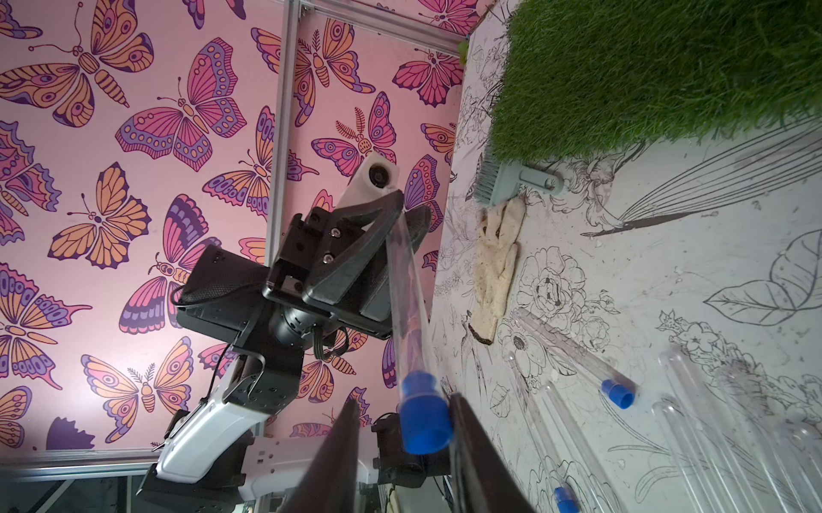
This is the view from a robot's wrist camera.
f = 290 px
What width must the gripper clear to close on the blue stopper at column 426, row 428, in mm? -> Roughly 15 millimetres
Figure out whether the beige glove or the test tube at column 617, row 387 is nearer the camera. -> The test tube
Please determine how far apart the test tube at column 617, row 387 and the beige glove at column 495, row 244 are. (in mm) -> Roughly 235 millimetres
